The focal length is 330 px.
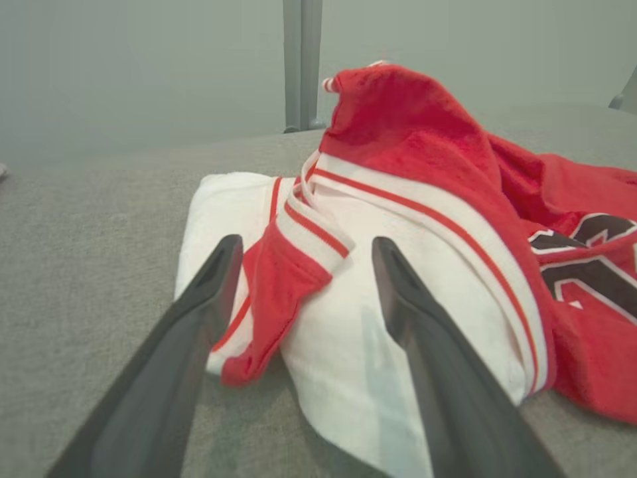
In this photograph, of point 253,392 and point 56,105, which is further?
point 56,105

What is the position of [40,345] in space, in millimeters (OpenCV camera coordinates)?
(-131, 51, 141)

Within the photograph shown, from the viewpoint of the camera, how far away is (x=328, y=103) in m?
0.66

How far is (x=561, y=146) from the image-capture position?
342 mm

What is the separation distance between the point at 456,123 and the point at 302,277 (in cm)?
10.2

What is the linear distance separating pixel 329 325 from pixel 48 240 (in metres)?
0.19

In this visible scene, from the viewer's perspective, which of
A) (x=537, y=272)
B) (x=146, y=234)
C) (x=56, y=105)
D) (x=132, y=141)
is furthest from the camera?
(x=132, y=141)

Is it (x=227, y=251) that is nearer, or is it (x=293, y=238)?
(x=227, y=251)

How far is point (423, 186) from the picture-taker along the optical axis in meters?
0.15

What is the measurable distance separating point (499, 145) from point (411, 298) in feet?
0.56

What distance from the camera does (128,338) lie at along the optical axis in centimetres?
14.7

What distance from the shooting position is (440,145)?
151 millimetres

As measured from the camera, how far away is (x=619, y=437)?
0.446 ft

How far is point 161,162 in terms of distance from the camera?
282 mm

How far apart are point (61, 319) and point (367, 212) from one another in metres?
0.16

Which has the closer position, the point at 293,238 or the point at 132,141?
the point at 293,238

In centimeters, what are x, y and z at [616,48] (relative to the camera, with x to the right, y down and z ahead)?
(77.9, -49.7, 83.6)

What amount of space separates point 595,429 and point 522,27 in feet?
2.80

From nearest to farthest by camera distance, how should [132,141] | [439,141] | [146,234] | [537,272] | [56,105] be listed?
[537,272]
[439,141]
[146,234]
[56,105]
[132,141]

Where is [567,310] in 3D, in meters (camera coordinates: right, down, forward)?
(0.113, 0.032, 0.153)

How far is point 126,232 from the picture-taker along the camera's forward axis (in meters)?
0.20

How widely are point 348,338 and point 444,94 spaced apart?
0.377 ft

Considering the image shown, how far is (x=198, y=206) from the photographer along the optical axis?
18.9 cm
